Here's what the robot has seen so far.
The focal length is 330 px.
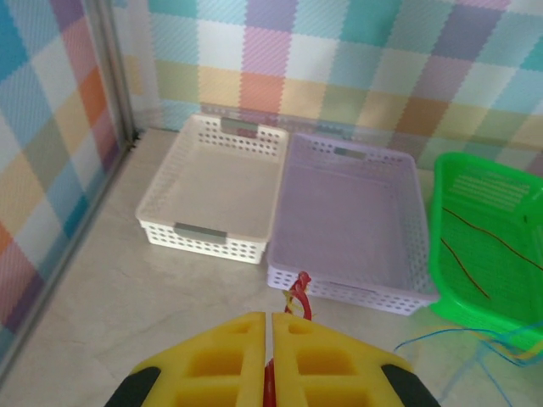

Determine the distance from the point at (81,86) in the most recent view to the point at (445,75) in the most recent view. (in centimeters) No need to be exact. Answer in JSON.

{"value_cm": 68}

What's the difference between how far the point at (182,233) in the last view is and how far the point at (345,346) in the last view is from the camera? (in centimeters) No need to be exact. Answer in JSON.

{"value_cm": 43}

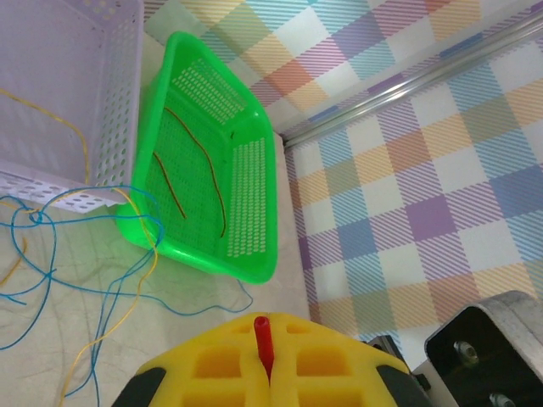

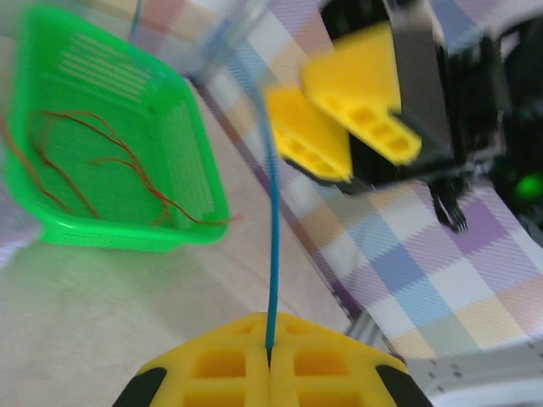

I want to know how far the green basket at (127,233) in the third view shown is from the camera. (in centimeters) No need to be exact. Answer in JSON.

{"value_cm": 34}

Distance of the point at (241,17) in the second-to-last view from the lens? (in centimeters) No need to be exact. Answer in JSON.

{"value_cm": 62}

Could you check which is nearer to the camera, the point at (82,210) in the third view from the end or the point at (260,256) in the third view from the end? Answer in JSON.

{"value": "point at (260,256) in the third view from the end"}

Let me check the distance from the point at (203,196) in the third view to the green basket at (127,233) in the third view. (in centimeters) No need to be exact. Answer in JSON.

{"value_cm": 17}

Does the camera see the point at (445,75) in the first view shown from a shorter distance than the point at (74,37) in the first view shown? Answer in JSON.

{"value": false}

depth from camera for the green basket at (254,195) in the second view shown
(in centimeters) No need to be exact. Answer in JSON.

{"value_cm": 60}

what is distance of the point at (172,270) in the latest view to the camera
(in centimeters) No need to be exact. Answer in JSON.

{"value_cm": 47}

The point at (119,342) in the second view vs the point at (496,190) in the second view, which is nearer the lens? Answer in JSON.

{"value": "point at (119,342) in the second view"}

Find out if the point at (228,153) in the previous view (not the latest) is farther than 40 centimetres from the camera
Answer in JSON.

{"value": true}

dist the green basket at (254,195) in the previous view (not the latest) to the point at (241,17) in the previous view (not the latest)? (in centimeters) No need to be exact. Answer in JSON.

{"value_cm": 33}

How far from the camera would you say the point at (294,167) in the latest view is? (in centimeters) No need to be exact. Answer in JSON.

{"value_cm": 18}

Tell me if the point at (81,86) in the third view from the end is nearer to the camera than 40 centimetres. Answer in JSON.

{"value": false}

